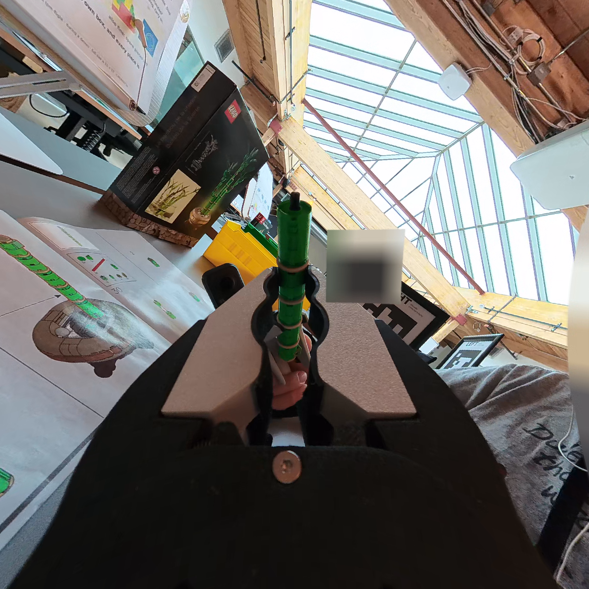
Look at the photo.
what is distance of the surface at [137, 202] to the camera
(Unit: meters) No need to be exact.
Around 0.37 meters

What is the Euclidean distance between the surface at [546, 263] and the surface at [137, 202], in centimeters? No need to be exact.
Around 656 centimeters

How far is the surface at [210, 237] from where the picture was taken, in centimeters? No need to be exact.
Around 87 centimeters

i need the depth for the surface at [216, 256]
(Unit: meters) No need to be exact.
Around 0.58 meters

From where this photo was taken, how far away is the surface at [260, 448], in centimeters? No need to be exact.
Around 5 centimeters

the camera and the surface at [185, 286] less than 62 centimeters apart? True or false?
True

